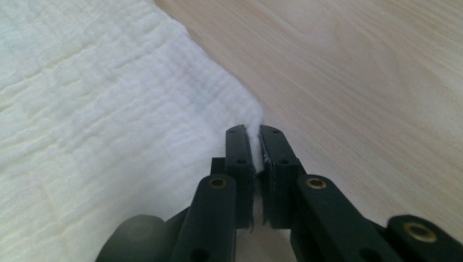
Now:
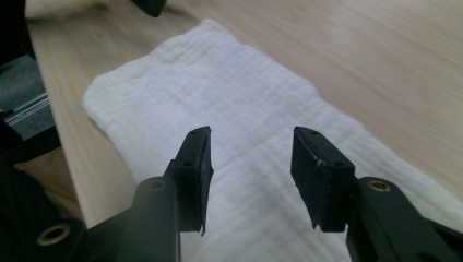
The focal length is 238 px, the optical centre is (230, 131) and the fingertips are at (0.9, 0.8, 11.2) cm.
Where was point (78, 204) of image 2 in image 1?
out of view
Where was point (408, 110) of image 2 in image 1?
[317, 50]
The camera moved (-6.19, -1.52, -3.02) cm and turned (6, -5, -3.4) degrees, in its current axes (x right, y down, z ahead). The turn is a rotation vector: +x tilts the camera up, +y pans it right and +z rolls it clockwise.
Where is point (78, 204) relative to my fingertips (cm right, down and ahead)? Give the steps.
Match in image 1: out of view, so can't triangulate
Depth by eye ≈ 23.8 cm
Right of the camera ≈ -15.4 cm
Down from the camera ≈ 7.4 cm
From the fingertips = (right, down, depth) - fingertips = (-15.4, 7.4, 23.8) - (0.9, 0.8, 11.2) = (-16.3, 6.6, 12.6) cm
Between the fingers? no
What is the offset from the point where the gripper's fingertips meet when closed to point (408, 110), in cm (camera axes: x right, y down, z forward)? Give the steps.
Match in image 1: (317, 50)
Lens distortion: small
Corrected for the turn = (317, 50) rotated by (-6, 5, 3.4) degrees = (342, 80)
Disparity in x = 342 - 408 = -66 px
Pixels from centre = 342 - 230 = 112 px
Depth = (focal length * move right - pixels from centre * move ahead) / disparity = (238 * (-6.19) - 112 * (-3.02)) / (-66) = (-1473.22 - (-338.24)) / (-66) = -1134.98 / (-66) = 17.2 cm
Right of the camera ≈ 13.1 cm
Down from the camera ≈ -1.5 cm
From the fingertips = (right, down, depth) - fingertips = (13.1, -1.5, 17.2) - (0.9, 0.8, 11.2) = (12.2, -2.3, 6.0) cm
Between the fingers? no
